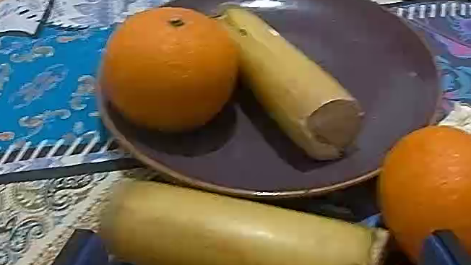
Does the big orange @ (168, 62) span more than 11cm in width? Yes or no? -> no
The big orange @ (168, 62) is fixed in place; which horizontal direction should the dark purple plate @ (365, 45) be shifted to reach it? -> left
